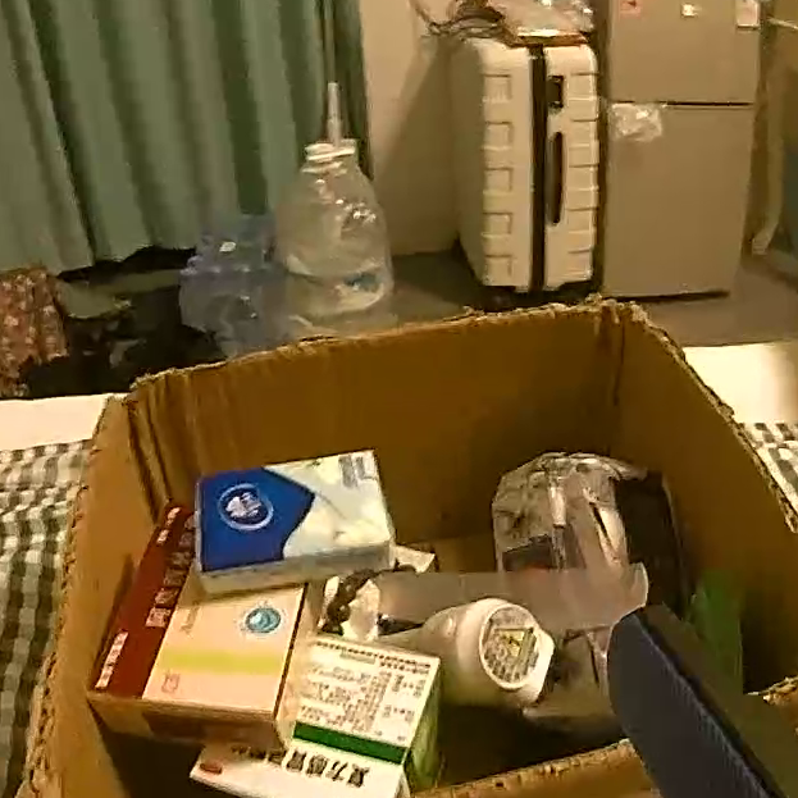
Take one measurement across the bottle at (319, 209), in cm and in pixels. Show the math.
True size ≈ 22.1 cm
Edges: (275, 216), (377, 202)
Size in pixels = √((377 - 275)² + (216 - 202)²) = 103 px
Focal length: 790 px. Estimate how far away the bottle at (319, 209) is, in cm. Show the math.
Distance = focal length · true size / size in pixels = 790 · 22.1 / 103 = 169.5 cm
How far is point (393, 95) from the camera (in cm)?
190.2
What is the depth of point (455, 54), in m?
1.705
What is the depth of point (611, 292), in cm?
176.9
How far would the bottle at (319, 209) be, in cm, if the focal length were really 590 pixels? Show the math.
Distance = focal length · true size / size in pixels = 590 · 22.1 / 103 = 126.6 cm
